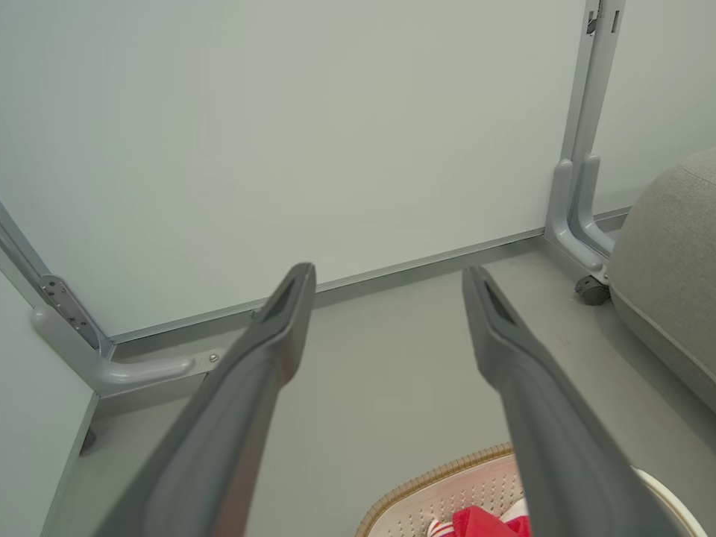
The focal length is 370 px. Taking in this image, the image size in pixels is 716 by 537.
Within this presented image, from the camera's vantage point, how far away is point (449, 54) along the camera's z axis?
53.4 cm

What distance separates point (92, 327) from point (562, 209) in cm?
91.3

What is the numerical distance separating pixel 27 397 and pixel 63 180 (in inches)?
11.19

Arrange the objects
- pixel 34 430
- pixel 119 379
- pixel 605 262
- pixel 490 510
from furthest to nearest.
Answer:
1. pixel 605 262
2. pixel 119 379
3. pixel 34 430
4. pixel 490 510

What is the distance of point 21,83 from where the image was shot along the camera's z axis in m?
0.437

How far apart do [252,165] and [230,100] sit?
9.6 centimetres

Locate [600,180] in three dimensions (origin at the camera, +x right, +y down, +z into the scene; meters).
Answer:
(0.512, -0.186, 0.734)

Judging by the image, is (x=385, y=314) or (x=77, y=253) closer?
(x=77, y=253)

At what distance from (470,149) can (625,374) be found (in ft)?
1.469

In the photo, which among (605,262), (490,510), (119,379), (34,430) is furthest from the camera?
(605,262)

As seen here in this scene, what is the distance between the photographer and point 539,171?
69.2 cm

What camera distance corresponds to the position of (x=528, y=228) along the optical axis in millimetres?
771

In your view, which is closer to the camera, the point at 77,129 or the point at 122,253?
the point at 77,129

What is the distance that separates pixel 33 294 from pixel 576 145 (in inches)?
36.17

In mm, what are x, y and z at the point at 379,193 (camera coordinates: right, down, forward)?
(39, -131, 639)

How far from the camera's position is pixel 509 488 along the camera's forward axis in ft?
1.259

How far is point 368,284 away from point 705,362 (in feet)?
1.883

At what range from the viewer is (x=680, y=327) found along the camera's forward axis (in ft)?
1.478

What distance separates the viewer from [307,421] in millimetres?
584

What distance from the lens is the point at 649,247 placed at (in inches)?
18.97

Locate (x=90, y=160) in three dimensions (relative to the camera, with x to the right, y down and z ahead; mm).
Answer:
(-365, -147, 505)

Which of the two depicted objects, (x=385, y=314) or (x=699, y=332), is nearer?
(x=699, y=332)

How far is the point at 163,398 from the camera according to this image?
638 millimetres
